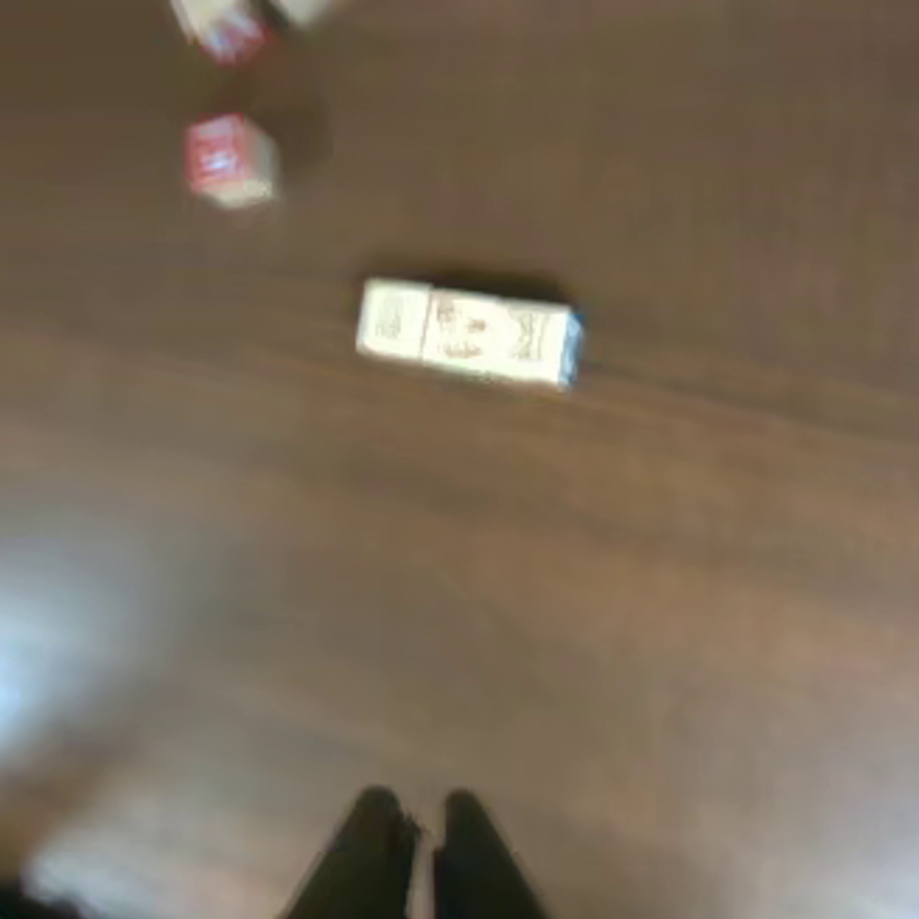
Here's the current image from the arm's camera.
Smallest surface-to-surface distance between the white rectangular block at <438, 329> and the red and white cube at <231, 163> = 84mm
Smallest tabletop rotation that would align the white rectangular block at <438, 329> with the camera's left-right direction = 13°
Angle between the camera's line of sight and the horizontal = 74°
